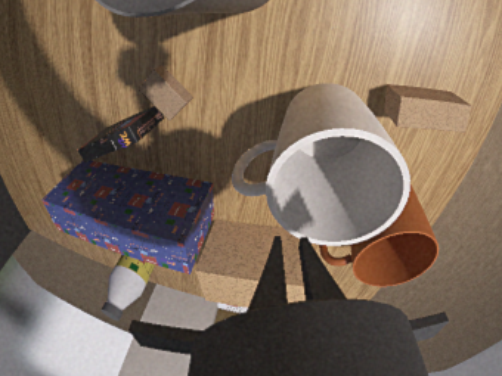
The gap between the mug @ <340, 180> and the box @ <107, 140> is 10 centimetres.
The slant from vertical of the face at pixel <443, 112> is 90°.
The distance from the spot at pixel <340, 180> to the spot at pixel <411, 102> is 10 centimetres.
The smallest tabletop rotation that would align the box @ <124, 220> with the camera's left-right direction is 4°.
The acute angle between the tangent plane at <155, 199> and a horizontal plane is 90°.
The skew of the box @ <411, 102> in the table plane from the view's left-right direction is 7°.
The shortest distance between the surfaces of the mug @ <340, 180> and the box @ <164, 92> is 8 centimetres.
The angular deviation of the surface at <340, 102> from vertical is 2°.
